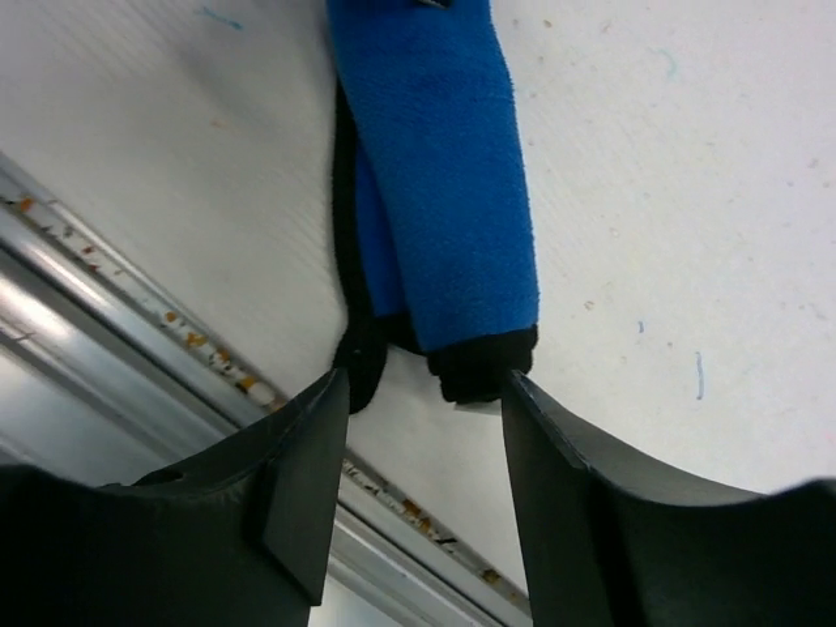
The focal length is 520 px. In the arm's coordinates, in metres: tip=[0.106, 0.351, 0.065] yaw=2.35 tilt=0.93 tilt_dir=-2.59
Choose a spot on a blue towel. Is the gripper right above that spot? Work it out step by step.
Blue towel: at (442, 244)
Going straight down, the gripper lands at: (385, 369)
Offset right in the picture ≈ 0.013 m
Offset up in the picture ≈ 0.045 m
Picture right, in the arm's axes = (cos(yaw), sin(yaw)) = (cos(2.35), sin(2.35)) = (-0.703, 0.711)
Picture up, in the arm's axes = (-sin(yaw), cos(yaw)) = (-0.711, -0.703)
Move = offset right * picture right + offset up * picture up = 0.013 * (-0.703, 0.711) + 0.045 * (-0.711, -0.703) = (-0.041, -0.022) m
New position = tip + move = (0.106, 0.351) + (-0.041, -0.022) = (0.065, 0.329) m
Distance to move = sqrt((-0.041)^2 + (-0.022)^2) = 0.047 m
Lined up (within 0.02 m)? 0.047 >= 0.02, so no
